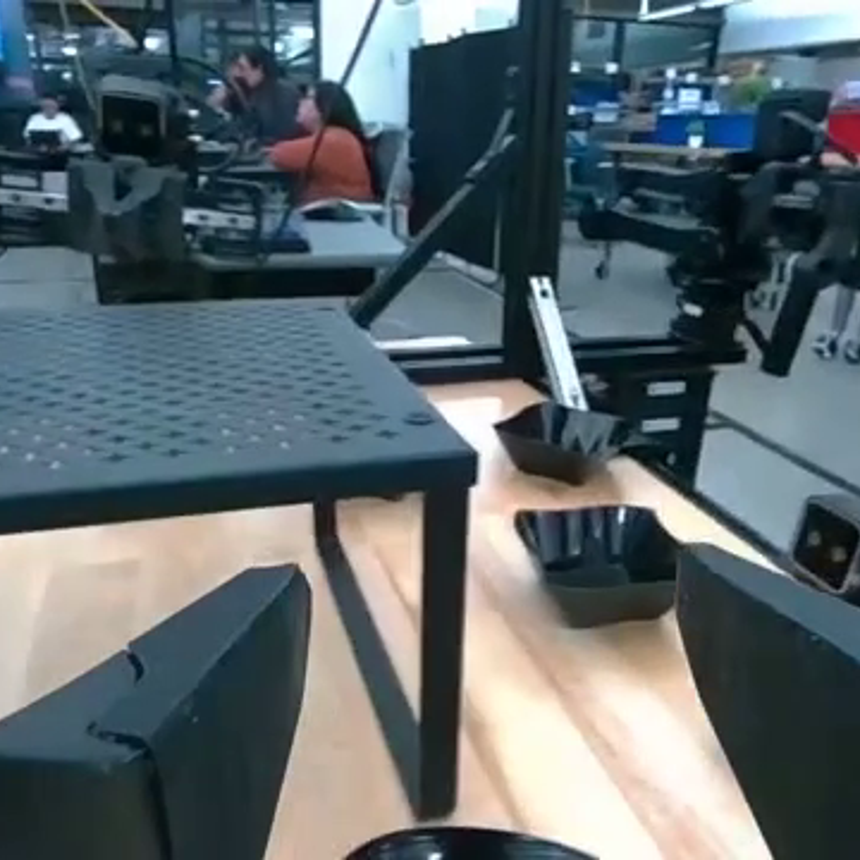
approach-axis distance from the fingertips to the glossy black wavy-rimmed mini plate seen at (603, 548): 0.31 metres.
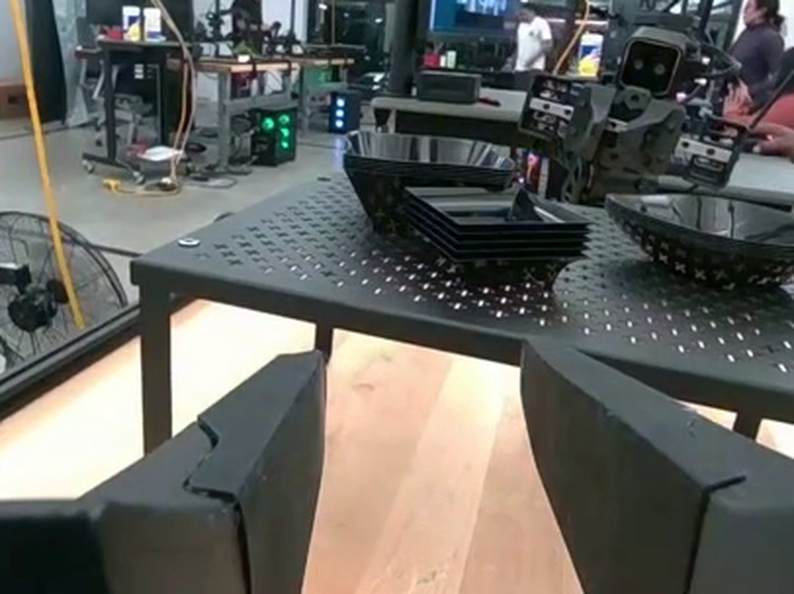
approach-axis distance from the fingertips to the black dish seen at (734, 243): 0.16 metres.
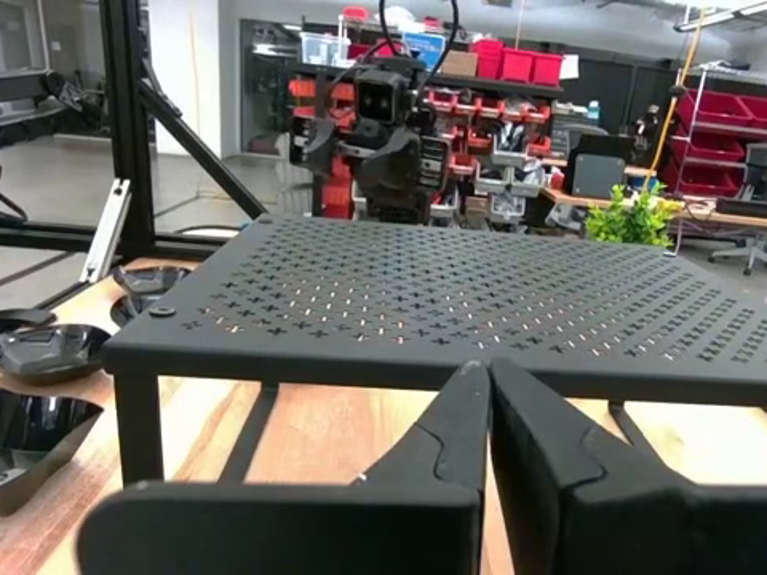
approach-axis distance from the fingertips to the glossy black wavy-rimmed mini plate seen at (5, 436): 0.18 metres.
